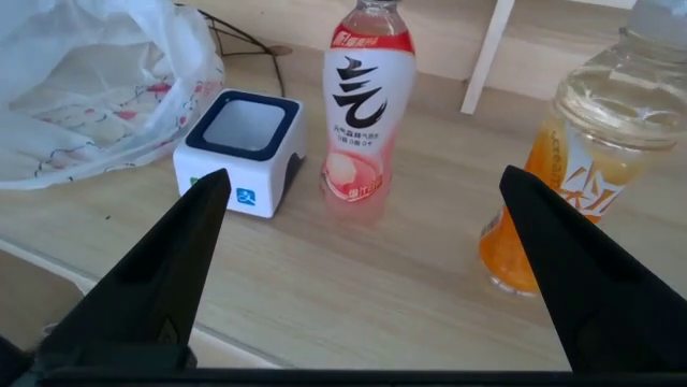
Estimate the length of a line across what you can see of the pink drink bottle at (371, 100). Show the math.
True size: about 5.8 cm
Opposite edges: (325, 100), (407, 101)
Size in the image = sqrt((407 - 325)^2 + (101 - 100)^2) = 82 px
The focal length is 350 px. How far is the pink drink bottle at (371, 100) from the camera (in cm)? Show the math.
Depth = focal length * true size / size in the image = 350 * 5.8 / 82 = 24.8 cm
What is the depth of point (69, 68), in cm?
51.4
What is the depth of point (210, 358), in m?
0.25
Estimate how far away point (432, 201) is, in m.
0.37
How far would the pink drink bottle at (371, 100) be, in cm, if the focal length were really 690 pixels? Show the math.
Depth = focal length * true size / size in the image = 690 * 5.8 / 82 = 48.8 cm
